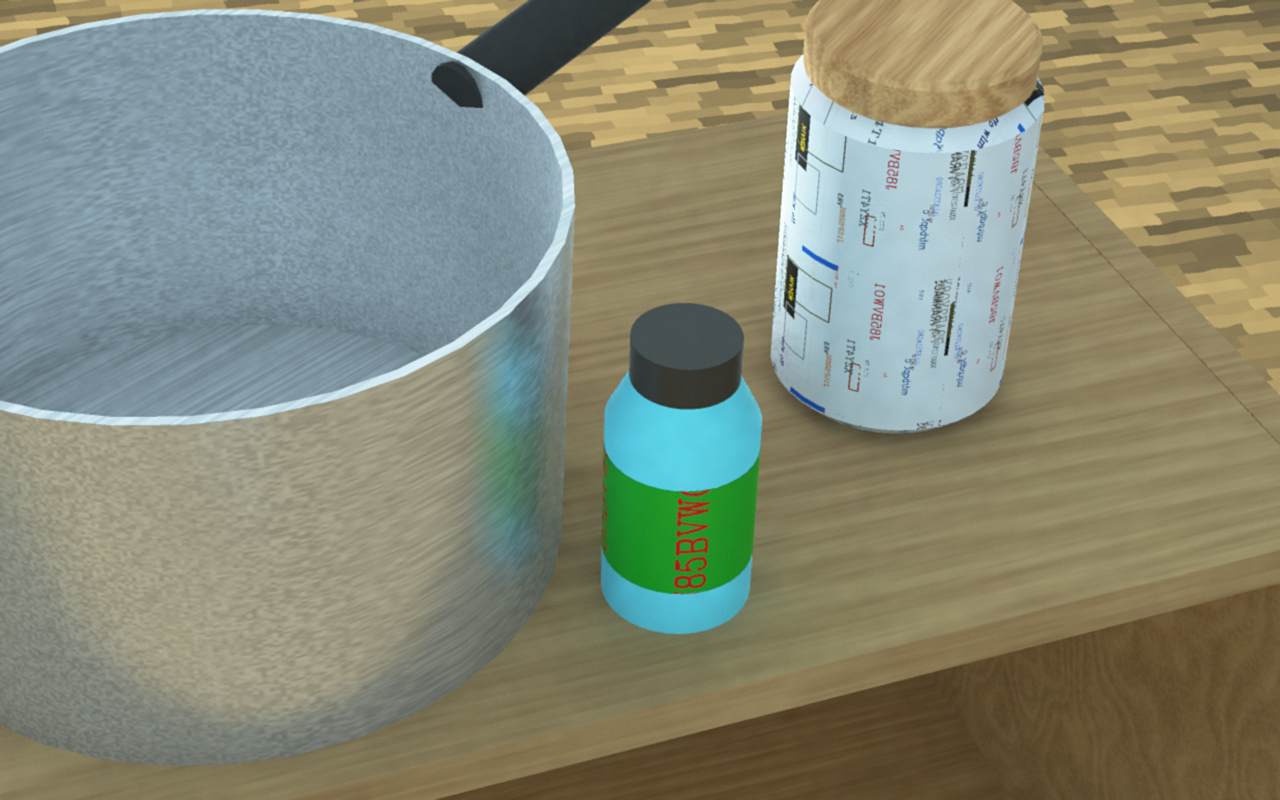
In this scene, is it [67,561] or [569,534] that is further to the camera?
[569,534]

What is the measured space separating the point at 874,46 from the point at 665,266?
6.07 inches

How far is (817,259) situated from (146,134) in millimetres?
207

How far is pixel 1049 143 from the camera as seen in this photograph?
3221 millimetres

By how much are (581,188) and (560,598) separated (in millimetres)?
216

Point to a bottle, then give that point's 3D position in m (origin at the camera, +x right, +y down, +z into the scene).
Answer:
[680,473], at (0.011, 0.019, 0.608)

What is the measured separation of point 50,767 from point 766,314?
0.938 ft

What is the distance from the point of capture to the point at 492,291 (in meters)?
0.70

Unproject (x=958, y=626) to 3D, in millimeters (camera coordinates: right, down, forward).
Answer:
(90, 64, 648)

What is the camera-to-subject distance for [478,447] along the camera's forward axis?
1.901ft

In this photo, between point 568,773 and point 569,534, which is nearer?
point 569,534

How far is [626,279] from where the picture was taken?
780 mm

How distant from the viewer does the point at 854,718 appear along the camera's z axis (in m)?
0.99

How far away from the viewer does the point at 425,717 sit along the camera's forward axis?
0.61 metres

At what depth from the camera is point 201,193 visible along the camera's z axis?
71.6 centimetres

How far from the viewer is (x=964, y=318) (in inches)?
27.09

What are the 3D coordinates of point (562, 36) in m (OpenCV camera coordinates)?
(-0.023, -0.107, 0.678)

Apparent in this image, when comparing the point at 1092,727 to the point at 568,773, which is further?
the point at 568,773
